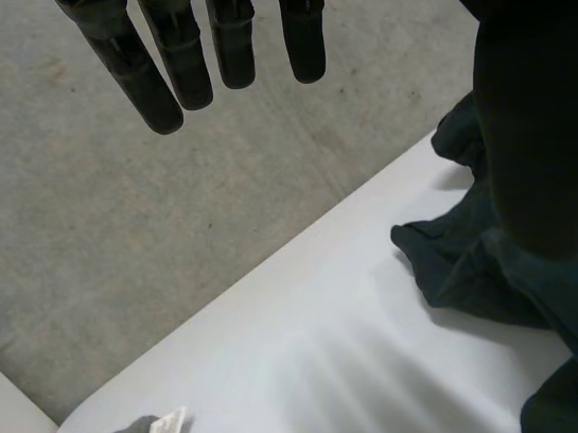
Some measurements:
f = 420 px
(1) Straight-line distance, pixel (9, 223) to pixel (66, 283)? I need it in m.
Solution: approximately 0.115m
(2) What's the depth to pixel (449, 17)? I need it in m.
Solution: approximately 0.732m
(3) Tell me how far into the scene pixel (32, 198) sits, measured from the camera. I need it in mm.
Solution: approximately 605mm
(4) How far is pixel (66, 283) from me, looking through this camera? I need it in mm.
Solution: approximately 630mm
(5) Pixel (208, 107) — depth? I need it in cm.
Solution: approximately 64.9cm
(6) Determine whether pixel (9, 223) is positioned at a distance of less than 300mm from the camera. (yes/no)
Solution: no
